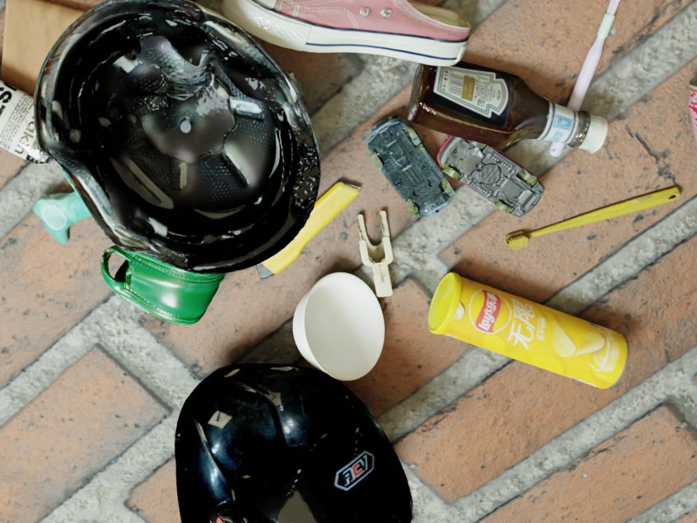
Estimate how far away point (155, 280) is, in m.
0.77
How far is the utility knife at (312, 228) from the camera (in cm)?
84.7
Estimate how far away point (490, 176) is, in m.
0.78
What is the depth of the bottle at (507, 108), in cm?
76.2
